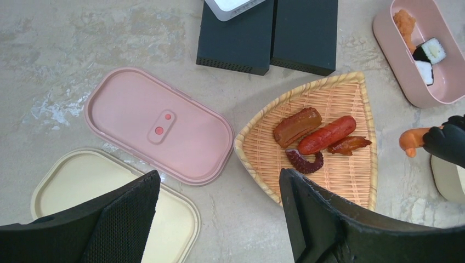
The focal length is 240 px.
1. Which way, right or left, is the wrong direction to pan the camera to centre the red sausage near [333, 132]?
left
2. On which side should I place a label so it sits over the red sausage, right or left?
right
